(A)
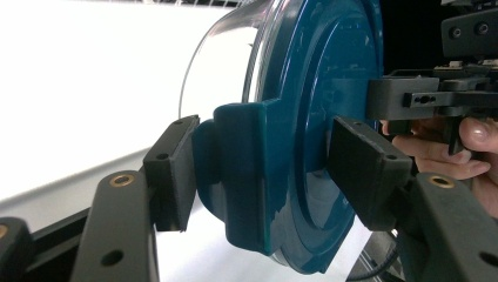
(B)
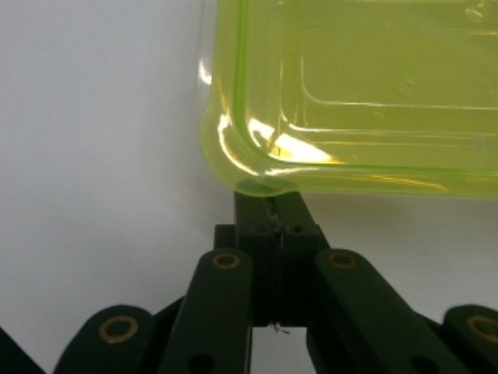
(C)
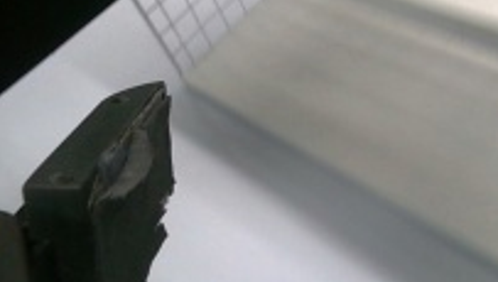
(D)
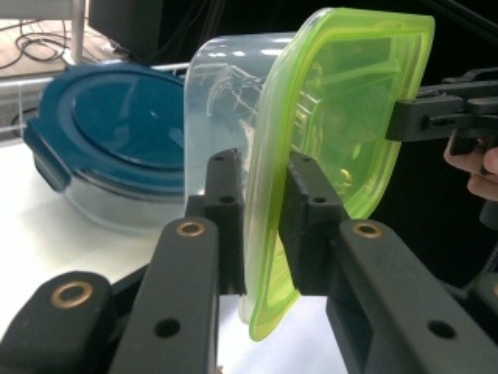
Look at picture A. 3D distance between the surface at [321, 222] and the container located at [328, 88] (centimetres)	6.8
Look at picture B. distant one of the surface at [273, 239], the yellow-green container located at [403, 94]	yellow-green container located at [403, 94]
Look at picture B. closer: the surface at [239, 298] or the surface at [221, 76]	surface at [239, 298]
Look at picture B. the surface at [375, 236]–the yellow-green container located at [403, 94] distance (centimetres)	5.7
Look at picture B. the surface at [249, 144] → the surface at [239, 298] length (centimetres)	7.9
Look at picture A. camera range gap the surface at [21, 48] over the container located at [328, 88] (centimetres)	25.1
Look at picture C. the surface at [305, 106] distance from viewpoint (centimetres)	42.9
